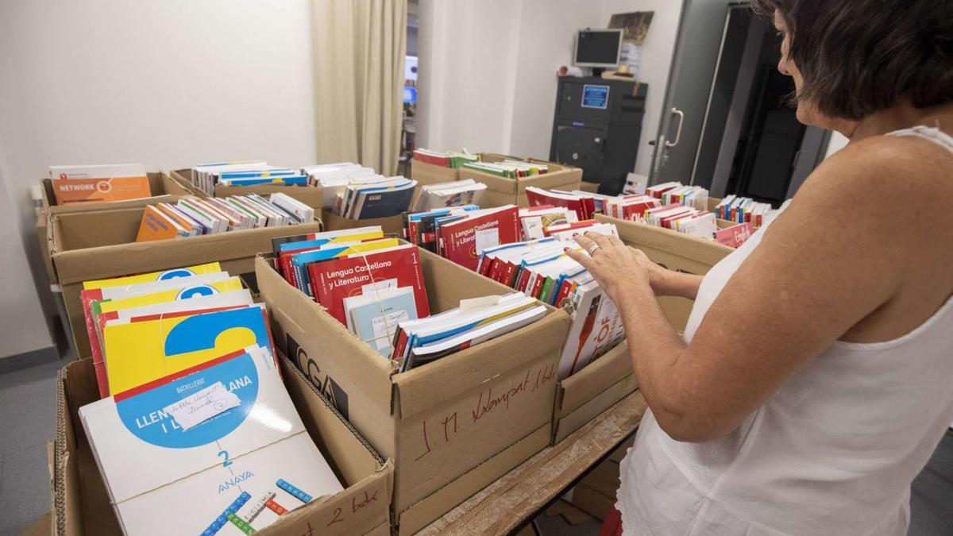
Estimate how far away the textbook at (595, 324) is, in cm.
98.4
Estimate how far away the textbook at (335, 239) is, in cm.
109.7
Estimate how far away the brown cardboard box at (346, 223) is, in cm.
175.5
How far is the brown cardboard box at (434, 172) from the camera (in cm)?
255.0
